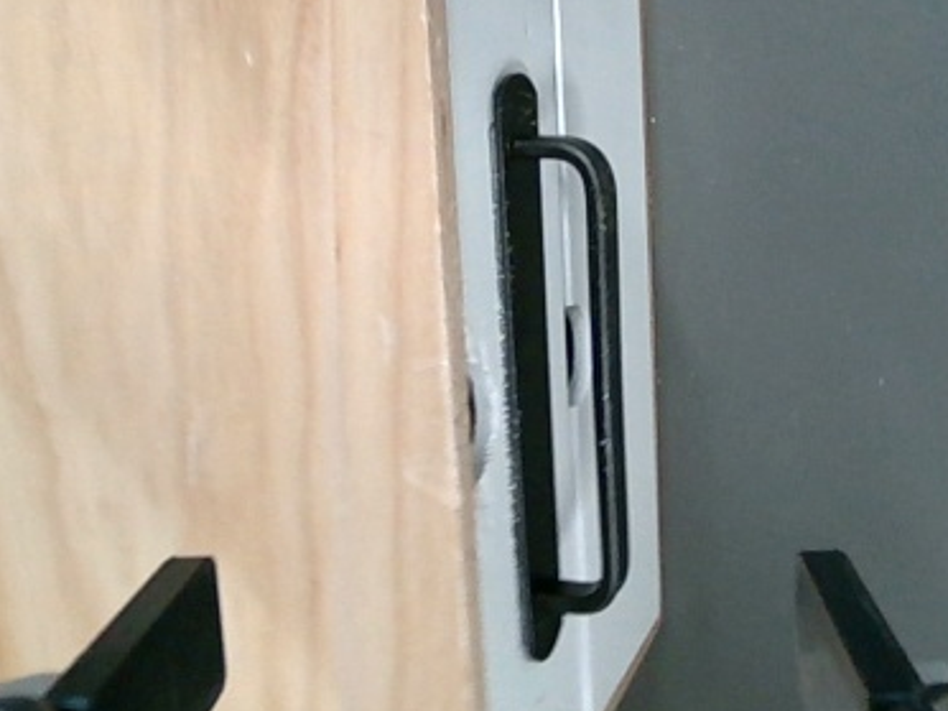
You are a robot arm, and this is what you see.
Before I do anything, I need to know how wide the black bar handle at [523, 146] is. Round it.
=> 4 cm
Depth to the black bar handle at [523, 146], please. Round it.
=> 32 cm
